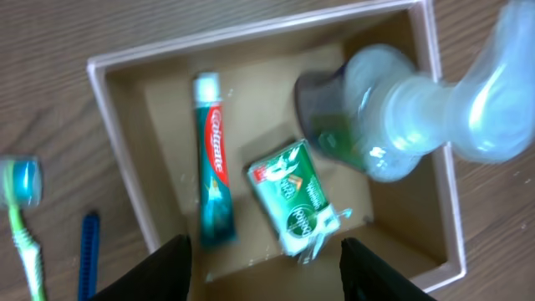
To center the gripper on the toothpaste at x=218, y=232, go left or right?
Left

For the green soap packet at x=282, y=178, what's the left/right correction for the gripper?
12 millimetres right

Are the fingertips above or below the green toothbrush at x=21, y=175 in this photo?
Below

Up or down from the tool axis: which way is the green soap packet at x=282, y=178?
Down

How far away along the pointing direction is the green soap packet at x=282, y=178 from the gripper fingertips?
125 millimetres

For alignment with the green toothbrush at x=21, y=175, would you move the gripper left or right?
Left

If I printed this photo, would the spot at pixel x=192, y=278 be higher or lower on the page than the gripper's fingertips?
Lower

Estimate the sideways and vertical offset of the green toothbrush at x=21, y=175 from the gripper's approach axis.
190 millimetres left; 35 millimetres down

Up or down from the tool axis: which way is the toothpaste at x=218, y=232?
Down

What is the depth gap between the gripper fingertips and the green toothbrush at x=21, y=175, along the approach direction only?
106 millimetres

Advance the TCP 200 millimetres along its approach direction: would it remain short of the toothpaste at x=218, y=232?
No

